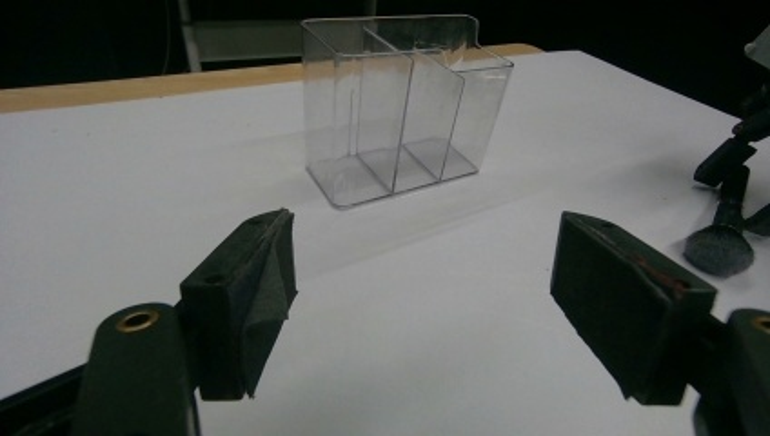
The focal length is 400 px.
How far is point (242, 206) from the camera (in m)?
0.253
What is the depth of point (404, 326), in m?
0.199
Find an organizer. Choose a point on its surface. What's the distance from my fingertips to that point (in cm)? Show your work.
Where the fingertips would meet: pixel (419, 244), depth ≈ 11.4 cm
Organizer: pixel (400, 100), depth ≈ 22.8 cm
Forward = object depth - fingertip depth = 22.8 - 11.4 = 11.4 cm
Right of the fingertips ≈ -0.1 cm
Down from the fingertips ≈ -7.5 cm
Straight-line distance = √(forward² + right² + down²) = √(11.4² + (-0.1)² + (-7.5)²) = 13.6 cm
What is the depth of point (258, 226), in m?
0.090
